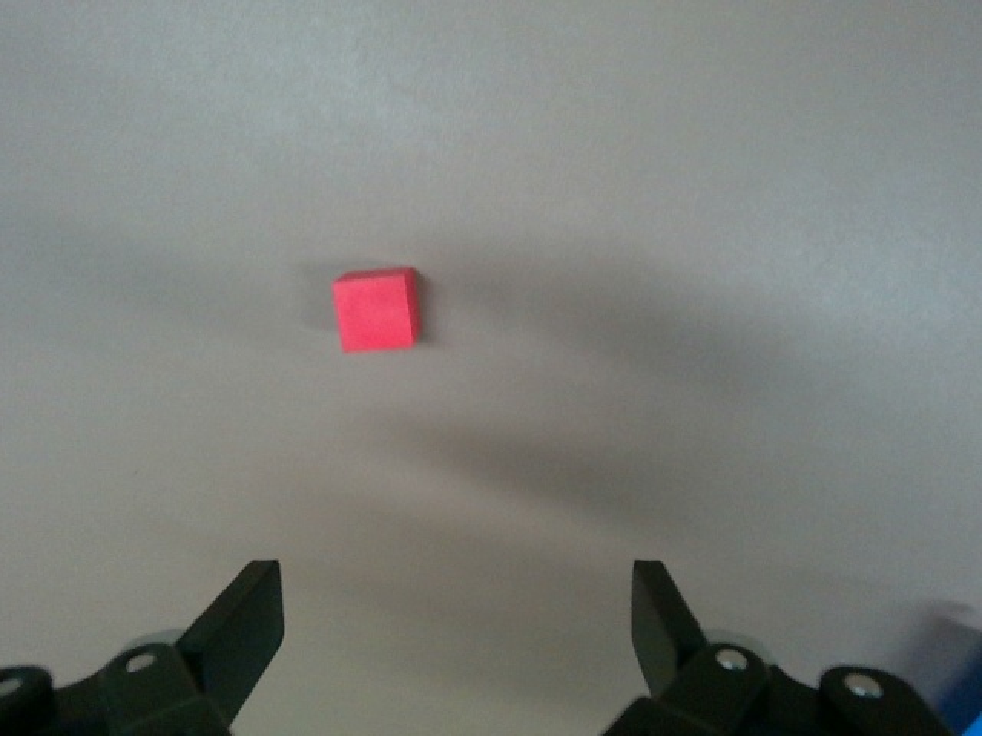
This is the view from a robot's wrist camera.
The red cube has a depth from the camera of 280 mm.
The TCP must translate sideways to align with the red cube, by 46 mm to the left.
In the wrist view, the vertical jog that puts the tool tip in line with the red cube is 85 mm up.
